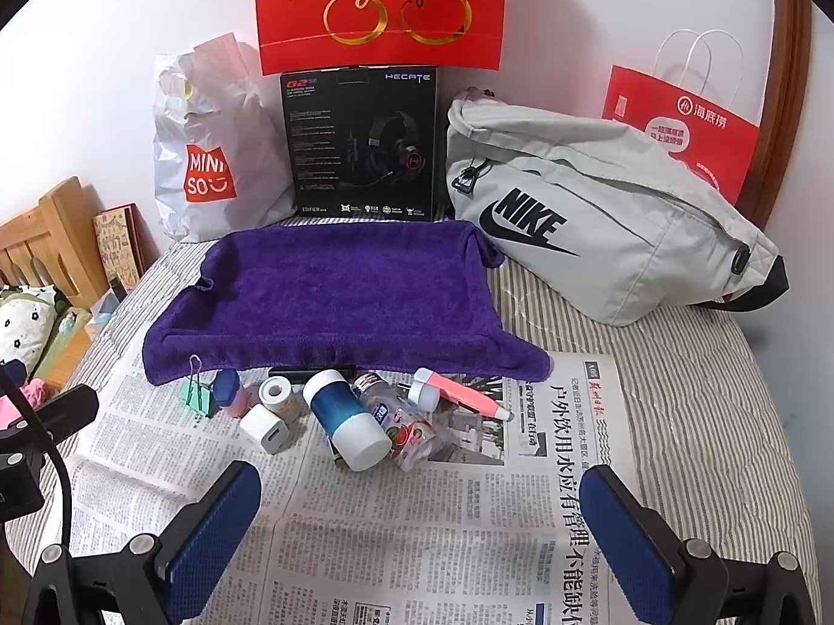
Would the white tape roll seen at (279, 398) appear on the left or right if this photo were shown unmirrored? Left
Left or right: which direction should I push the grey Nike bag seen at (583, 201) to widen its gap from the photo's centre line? Right
